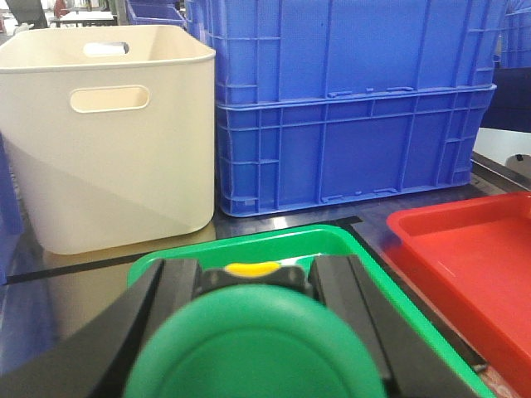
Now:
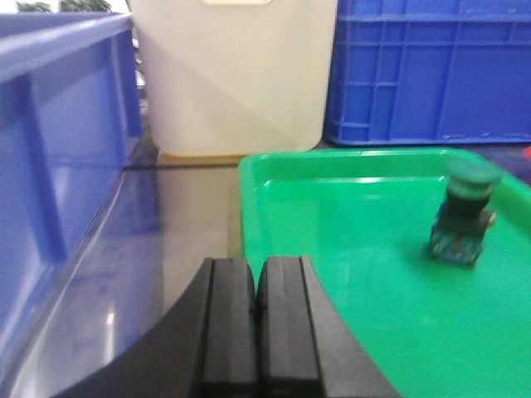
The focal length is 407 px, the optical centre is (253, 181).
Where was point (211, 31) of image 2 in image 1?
[87, 138]
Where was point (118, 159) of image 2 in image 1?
out of view
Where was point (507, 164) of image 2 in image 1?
[377, 225]
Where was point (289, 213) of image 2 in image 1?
hidden
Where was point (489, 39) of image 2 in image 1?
[353, 115]
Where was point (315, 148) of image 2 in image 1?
[209, 224]
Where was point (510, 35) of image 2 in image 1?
[371, 110]
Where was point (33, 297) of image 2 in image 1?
out of view
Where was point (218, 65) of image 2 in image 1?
[98, 168]
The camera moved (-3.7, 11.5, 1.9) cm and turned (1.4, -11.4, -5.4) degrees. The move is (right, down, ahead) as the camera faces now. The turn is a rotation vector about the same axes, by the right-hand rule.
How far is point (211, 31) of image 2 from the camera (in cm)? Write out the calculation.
In image 1: (87, 138)
Lens distortion: small
Corrected for the turn = (87, 138) rotated by (-1.4, 11.4, 5.4) degrees = (180, 139)
Parallax in y = 139 − 31 = 108 px
Pixels from centre = 139 − 181 = -42 px
Depth = (focal length × move down − pixels from centre × move ahead) / parallax = (407 × 11.5 − (-42) × 1.9) / 108 = (4680.5 − (-79.8)) / 108 = 4760.3 / 108 = 44.1 cm
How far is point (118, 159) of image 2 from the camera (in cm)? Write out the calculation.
In image 1: out of view, so can't triangulate
Depth by eye ≈ 44.7 cm
